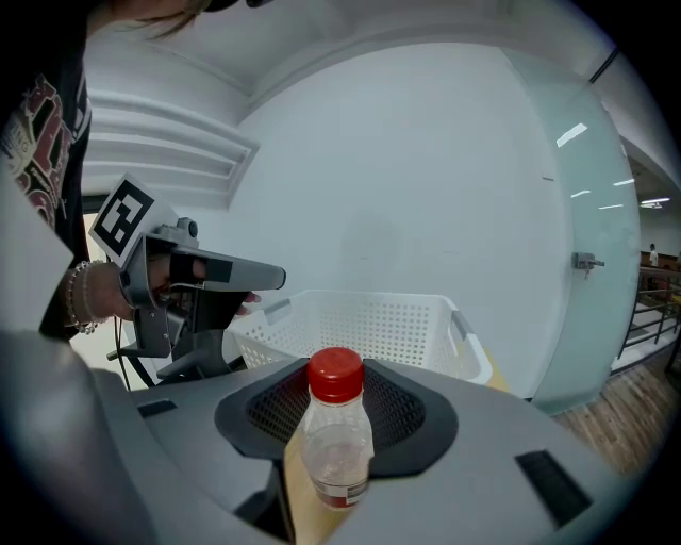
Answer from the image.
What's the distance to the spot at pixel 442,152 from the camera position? 57.4 cm
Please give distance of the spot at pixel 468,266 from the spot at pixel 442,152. 55.1 cm
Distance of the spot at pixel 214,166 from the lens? 106.5 cm
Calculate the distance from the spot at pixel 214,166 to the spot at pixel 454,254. 191.9 cm
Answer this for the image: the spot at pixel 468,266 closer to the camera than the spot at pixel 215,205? yes
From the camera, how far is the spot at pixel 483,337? 62.9 cm
